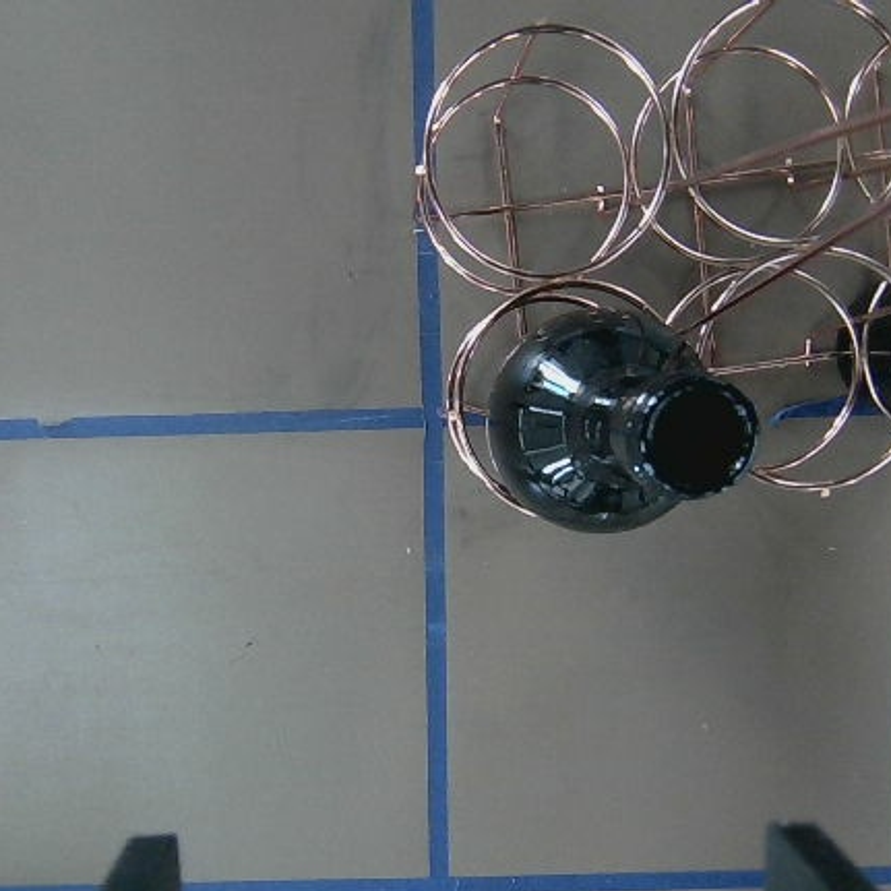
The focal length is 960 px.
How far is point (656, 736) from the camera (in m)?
0.477
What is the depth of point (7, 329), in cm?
45.5
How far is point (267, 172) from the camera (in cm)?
44.5
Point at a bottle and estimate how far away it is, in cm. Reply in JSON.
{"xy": [612, 428], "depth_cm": 23.6}
